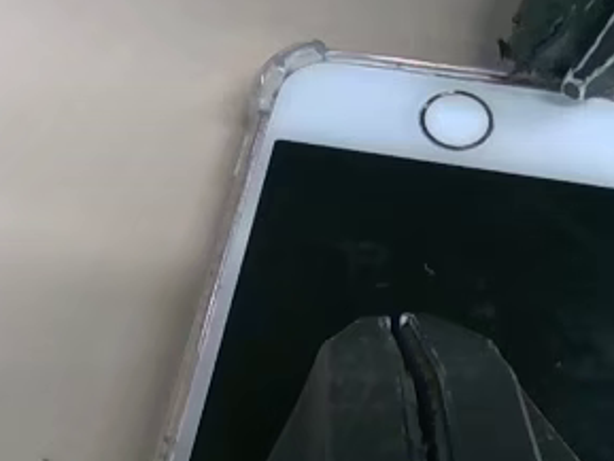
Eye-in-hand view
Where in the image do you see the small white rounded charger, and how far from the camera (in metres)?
No small white rounded charger in view
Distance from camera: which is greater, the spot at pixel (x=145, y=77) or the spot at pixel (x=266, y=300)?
The spot at pixel (x=145, y=77)
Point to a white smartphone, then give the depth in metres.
(x=442, y=211), 0.115 m
